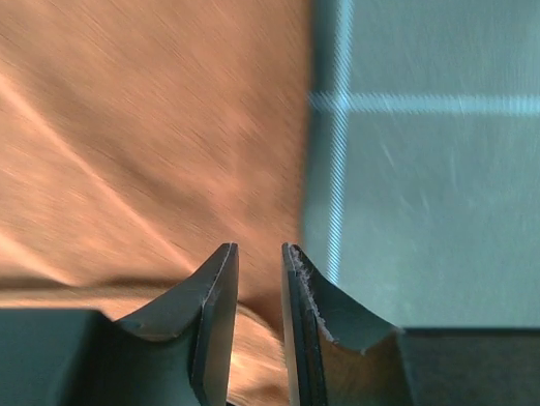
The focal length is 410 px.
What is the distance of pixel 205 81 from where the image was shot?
0.152 m

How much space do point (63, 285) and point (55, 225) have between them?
0.041m

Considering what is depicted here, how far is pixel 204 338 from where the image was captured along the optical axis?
7.3 cm

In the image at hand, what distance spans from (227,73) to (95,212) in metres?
0.102

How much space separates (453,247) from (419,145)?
0.047 m

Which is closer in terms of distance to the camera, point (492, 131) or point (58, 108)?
point (492, 131)

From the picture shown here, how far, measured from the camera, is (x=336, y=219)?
0.563ft

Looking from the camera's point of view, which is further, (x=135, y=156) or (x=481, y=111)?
(x=135, y=156)

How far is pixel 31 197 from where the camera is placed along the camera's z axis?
8.04 inches

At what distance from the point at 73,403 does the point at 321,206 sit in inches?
5.65

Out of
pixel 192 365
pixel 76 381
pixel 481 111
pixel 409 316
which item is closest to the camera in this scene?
pixel 76 381

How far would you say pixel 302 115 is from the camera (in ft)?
0.496

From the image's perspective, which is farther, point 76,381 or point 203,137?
point 203,137

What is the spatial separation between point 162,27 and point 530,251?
0.539ft

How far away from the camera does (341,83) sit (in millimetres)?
145

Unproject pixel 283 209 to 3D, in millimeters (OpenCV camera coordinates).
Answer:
(6, 3, 174)

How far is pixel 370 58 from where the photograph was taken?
13.8 centimetres

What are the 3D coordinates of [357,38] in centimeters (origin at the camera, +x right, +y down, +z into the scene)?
(2.9, -5.5, 13.6)

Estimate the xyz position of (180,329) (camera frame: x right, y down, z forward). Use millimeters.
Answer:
(-15, 22, 69)

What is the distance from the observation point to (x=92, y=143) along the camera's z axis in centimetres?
17.7

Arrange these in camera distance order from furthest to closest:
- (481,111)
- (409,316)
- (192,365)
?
(409,316)
(481,111)
(192,365)

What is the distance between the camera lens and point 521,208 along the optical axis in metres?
0.152

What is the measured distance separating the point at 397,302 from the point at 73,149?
0.164 m
